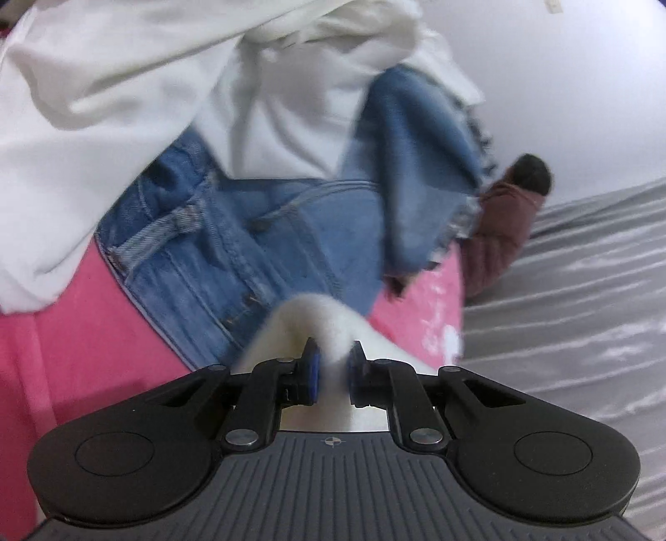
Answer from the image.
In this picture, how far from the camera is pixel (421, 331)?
47.6 cm
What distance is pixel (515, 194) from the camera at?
113.4 cm
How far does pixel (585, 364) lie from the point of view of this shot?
100.4 cm
